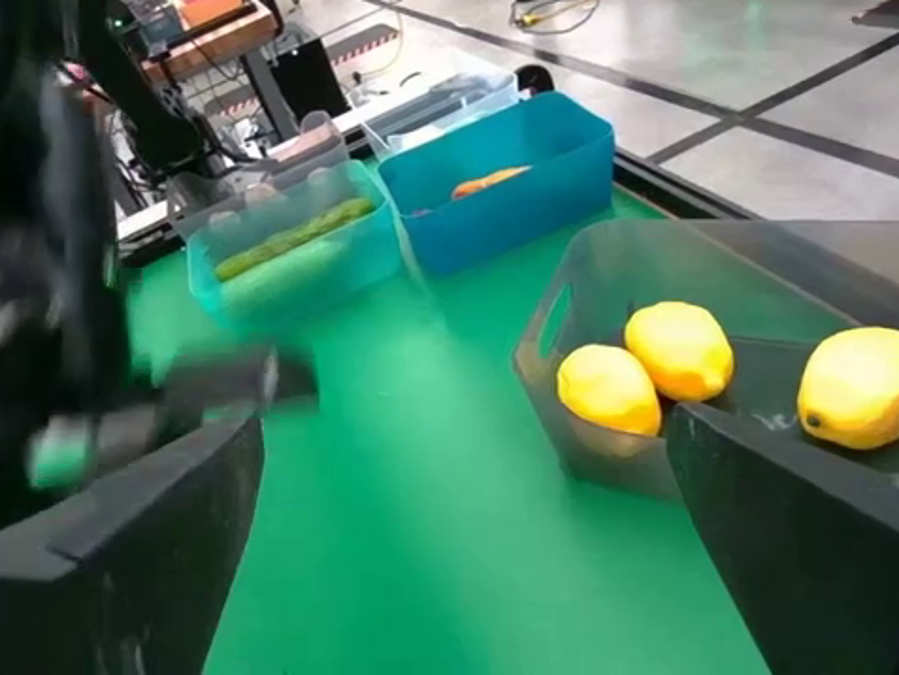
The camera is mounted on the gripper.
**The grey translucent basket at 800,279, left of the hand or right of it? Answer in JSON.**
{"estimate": "right"}

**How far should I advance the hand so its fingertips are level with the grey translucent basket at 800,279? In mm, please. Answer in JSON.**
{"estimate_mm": 243}

